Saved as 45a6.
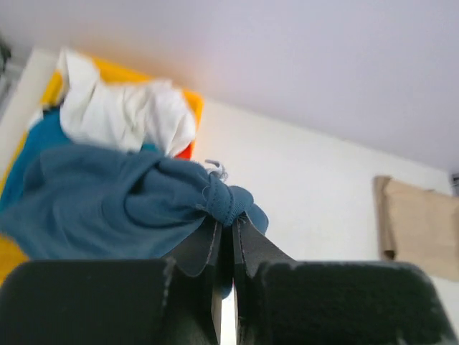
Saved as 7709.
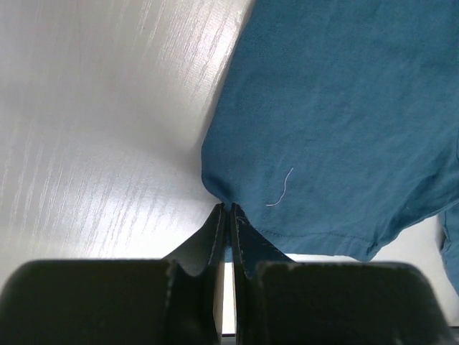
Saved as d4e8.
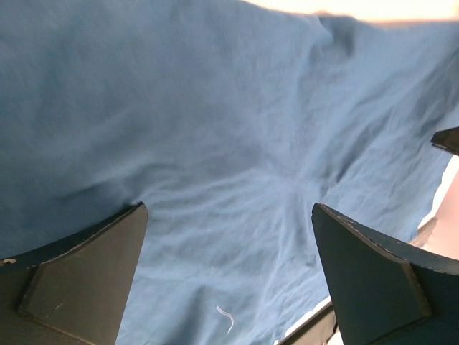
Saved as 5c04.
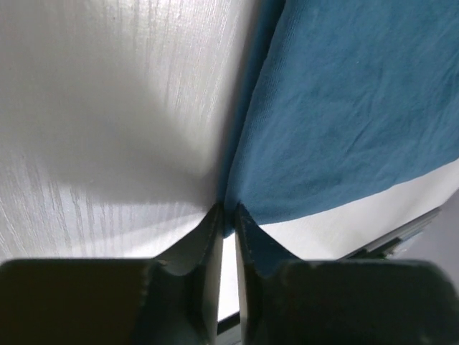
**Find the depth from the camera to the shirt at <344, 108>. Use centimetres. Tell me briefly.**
Maybe 13.9 centimeters.

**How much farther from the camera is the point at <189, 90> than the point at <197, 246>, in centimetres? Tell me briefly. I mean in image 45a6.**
49.1 centimeters more distance.

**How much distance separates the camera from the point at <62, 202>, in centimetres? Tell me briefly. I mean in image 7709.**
Looks like 12.8 centimeters.

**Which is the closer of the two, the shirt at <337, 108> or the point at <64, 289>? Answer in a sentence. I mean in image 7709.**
The point at <64, 289> sits closer.

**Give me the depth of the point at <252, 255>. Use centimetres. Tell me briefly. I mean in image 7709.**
8.0 centimeters.

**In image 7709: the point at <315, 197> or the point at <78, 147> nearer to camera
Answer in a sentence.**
The point at <78, 147> is nearer the lens.

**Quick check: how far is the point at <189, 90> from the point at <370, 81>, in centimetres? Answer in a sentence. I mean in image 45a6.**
They're about 35.0 centimeters apart.

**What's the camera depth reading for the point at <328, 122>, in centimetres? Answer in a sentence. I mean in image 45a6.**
The point at <328, 122> sits about 64.3 centimeters away.

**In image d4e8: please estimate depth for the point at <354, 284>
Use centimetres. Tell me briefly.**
Maybe 9.9 centimeters.

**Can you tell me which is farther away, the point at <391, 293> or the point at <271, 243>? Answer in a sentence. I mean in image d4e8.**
It's the point at <271, 243>.

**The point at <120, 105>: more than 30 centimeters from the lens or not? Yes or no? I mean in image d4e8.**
no

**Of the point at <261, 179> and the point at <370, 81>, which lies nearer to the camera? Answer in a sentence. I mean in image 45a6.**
The point at <370, 81> is closest.

